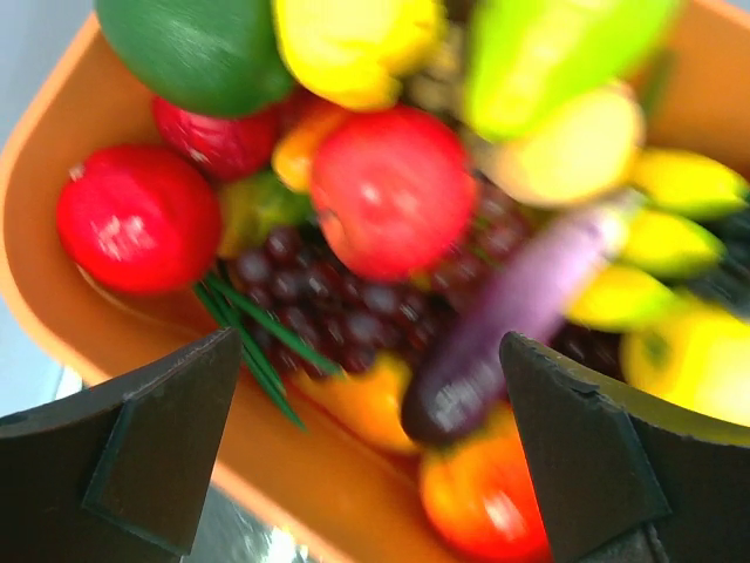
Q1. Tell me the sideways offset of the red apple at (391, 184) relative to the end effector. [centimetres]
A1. Right by 0.8 centimeters.

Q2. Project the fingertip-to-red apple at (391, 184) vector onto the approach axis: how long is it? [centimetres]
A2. 7.6 centimeters.

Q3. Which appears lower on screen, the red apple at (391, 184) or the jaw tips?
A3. The jaw tips.

